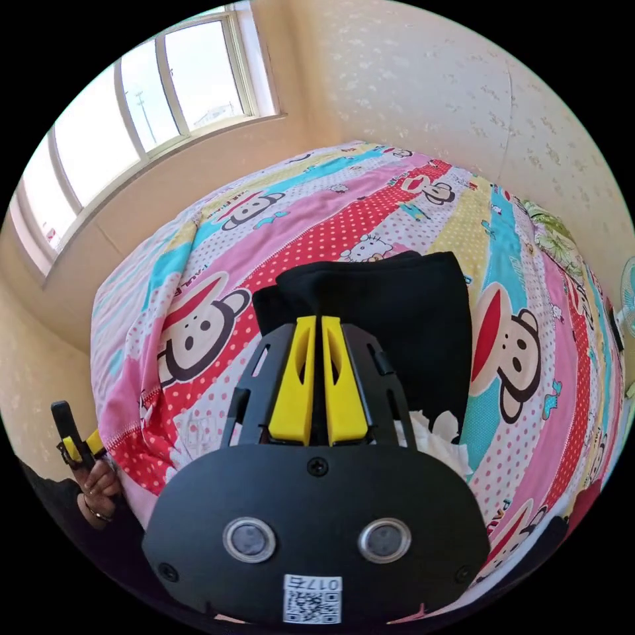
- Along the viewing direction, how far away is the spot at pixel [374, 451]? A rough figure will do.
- About 5 centimetres.
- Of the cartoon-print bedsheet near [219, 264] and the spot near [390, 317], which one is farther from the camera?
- The cartoon-print bedsheet.
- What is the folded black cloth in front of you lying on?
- It is lying on the bed, on top of the colorful cartoon-print bedding.
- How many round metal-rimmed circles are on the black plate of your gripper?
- Two
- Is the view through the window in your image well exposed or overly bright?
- Overly bright, partly washed out
